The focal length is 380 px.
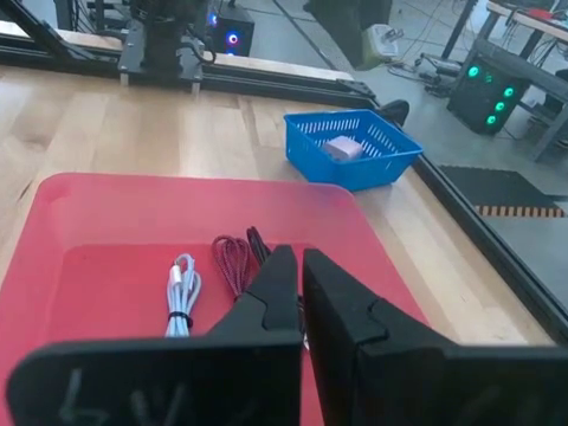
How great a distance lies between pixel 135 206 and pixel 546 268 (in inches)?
89.77

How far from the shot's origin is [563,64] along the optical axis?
10.453 ft

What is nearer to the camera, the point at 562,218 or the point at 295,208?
the point at 295,208

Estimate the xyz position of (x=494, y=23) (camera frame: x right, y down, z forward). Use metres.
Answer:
(1.885, -1.709, 3.484)

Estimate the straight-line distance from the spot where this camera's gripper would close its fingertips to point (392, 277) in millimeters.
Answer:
193

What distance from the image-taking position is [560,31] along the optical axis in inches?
115.93

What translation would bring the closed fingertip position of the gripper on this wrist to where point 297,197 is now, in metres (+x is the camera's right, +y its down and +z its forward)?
(0.005, -0.033, 0.244)

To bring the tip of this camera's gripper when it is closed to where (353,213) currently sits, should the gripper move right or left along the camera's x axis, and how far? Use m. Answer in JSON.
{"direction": "right", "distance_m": 0.054}

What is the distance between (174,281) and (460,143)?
125.97 inches

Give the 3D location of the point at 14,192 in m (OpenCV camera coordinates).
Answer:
(-0.252, -0.019, 0.348)

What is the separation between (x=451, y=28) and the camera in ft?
13.262

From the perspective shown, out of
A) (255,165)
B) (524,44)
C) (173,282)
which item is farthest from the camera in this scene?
(524,44)

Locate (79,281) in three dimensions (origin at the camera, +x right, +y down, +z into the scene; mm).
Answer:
(-159, 53, 293)

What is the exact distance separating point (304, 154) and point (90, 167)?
24.2 centimetres

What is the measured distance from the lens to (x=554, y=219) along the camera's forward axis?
2472 millimetres

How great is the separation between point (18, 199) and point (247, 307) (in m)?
0.362

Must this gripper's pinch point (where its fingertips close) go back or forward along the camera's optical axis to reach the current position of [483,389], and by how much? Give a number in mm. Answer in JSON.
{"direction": "back", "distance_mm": 72}

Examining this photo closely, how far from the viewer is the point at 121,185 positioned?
11.82 inches

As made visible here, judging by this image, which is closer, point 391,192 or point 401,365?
point 401,365

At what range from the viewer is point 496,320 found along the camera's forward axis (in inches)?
14.58

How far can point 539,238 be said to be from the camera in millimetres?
2245

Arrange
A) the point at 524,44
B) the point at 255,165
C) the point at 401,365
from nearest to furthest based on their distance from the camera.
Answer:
the point at 401,365 < the point at 255,165 < the point at 524,44

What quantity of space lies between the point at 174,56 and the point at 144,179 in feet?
1.186

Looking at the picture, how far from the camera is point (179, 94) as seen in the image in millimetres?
587

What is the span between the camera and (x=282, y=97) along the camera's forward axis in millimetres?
664

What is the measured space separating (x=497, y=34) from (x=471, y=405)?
433.3cm
